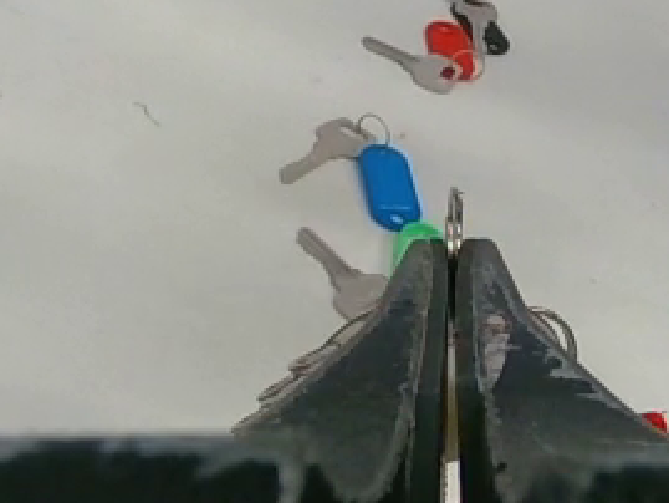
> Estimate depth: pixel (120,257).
364 mm
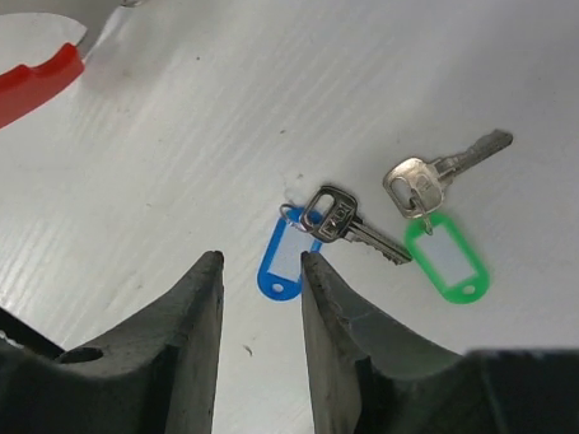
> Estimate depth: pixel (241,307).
243 mm
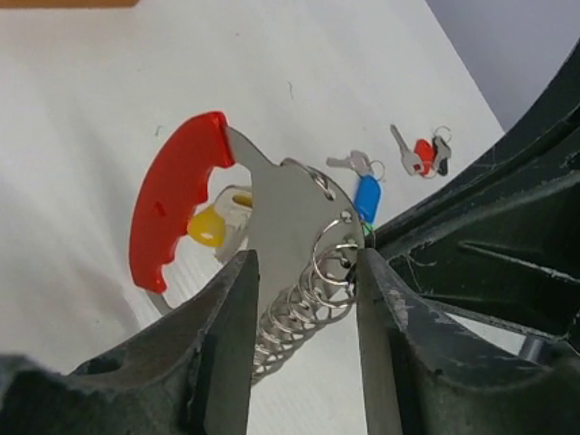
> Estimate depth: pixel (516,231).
169 mm
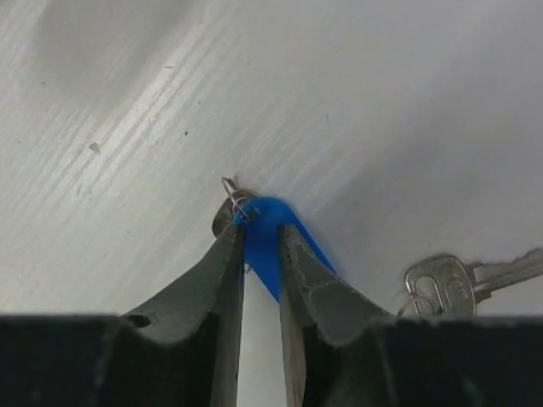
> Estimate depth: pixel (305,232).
155 mm
